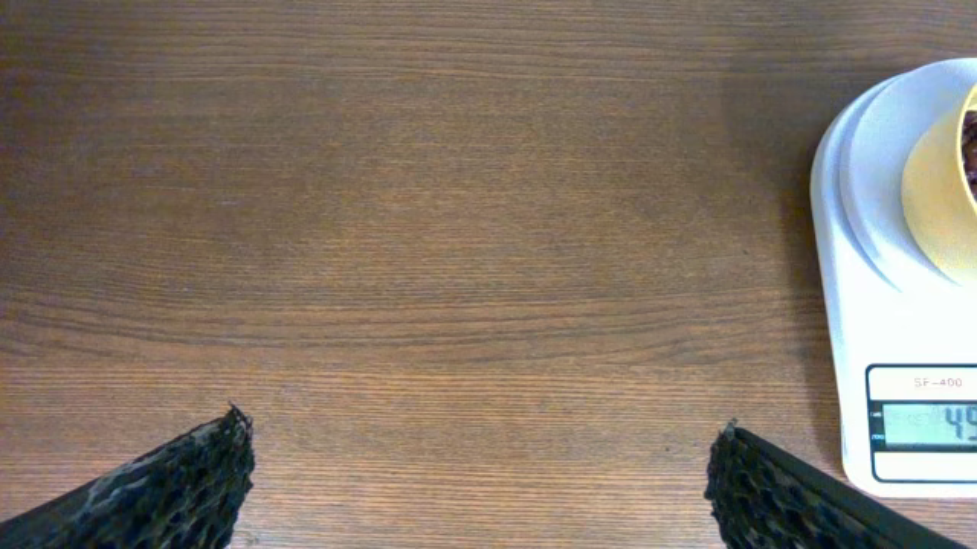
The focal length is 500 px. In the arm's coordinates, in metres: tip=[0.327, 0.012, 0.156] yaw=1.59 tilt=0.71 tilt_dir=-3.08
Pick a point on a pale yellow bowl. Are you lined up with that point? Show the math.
Pale yellow bowl: at (938, 199)
Where the gripper would land if it went straight down: (497, 420)
Gap right in the image ~ 0.196 m
Gap up in the image ~ 0.098 m
Image right, in the arm's axes = (cos(yaw), sin(yaw)) = (cos(1.59), sin(1.59)) = (-0.019, 1.000)
Image up, in the arm's axes = (-sin(yaw), cos(yaw)) = (-1.000, -0.019)
Move = gap right * image right + gap up * image up = 0.196 * (-0.019, 1.000) + 0.098 * (-1.000, -0.019) = (-0.102, 0.194) m
Goal = tip + move = (0.327, 0.012) + (-0.102, 0.194) = (0.225, 0.206) m
Length of the move = sqrt((-0.102)**2 + 0.194**2) = 0.219 m
Lined up (within 0.02 m)? 0.219 >= 0.02, so no
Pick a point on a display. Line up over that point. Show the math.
Display: at (921, 424)
Where the gripper would land if it went straight down: (497, 420)
Gap right in the image ~ 0.203 m
Gap up in the image ~ 0.000 m
Image right, in the arm's axes = (cos(yaw), sin(yaw)) = (cos(1.59), sin(1.59)) = (-0.019, 1.000)
Image up, in the arm's axes = (-sin(yaw), cos(yaw)) = (-1.000, -0.019)
Move = gap right * image right + gap up * image up = 0.203 * (-0.019, 1.000) + 0.000 * (-1.000, -0.019) = (-0.004, 0.203) m
Goal = tip + move = (0.327, 0.012) + (-0.004, 0.203) = (0.323, 0.215) m
Length of the move = sqrt((-0.004)**2 + 0.203**2) = 0.203 m
Already lined up (within 0.02 m)? 0.203 >= 0.02, so no
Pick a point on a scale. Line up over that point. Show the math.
Scale: at (901, 310)
Where the gripper would land if it went straight down: (497, 420)
Gap right in the image ~ 0.199 m
Gap up in the image ~ 0.055 m
Image right, in the arm's axes = (cos(yaw), sin(yaw)) = (cos(1.59), sin(1.59)) = (-0.019, 1.000)
Image up, in the arm's axes = (-sin(yaw), cos(yaw)) = (-1.000, -0.019)
Move = gap right * image right + gap up * image up = 0.199 * (-0.019, 1.000) + 0.055 * (-1.000, -0.019) = (-0.059, 0.198) m
Goal = tip + move = (0.327, 0.012) + (-0.059, 0.198) = (0.268, 0.210) m
Length of the move = sqrt((-0.059)**2 + 0.198**2) = 0.207 m
Already lined up (within 0.02 m)? 0.207 >= 0.02, so no
